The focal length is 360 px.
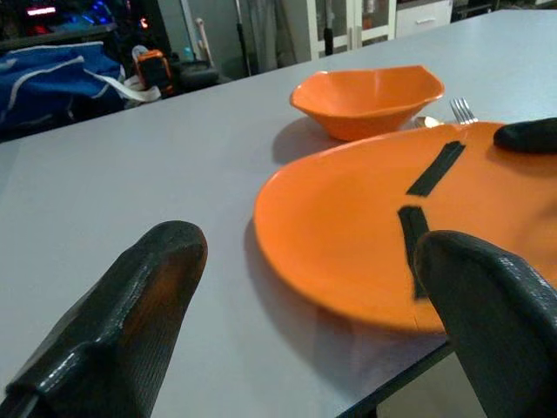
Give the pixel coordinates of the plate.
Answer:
(365,245)

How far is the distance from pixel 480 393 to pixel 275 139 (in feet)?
1.322

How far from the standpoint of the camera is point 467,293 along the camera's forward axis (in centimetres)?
7.8

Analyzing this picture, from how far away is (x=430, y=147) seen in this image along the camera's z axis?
329 mm

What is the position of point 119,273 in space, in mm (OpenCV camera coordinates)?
(-32, 13, 71)

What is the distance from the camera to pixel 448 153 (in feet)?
1.049

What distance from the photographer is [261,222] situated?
0.857ft

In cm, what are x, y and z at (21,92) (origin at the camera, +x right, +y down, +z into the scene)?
(-50.3, -22.3, 68.2)

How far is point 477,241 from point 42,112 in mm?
860

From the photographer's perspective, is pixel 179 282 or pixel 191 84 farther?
pixel 191 84

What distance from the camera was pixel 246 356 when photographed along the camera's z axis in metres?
0.198

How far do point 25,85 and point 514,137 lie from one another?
0.796 m

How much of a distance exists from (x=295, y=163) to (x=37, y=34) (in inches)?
42.00

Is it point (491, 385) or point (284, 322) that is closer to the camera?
point (491, 385)

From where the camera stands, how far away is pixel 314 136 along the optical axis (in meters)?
0.441

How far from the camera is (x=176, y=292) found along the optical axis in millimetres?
80

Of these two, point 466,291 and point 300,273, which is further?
point 300,273

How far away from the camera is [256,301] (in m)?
0.228
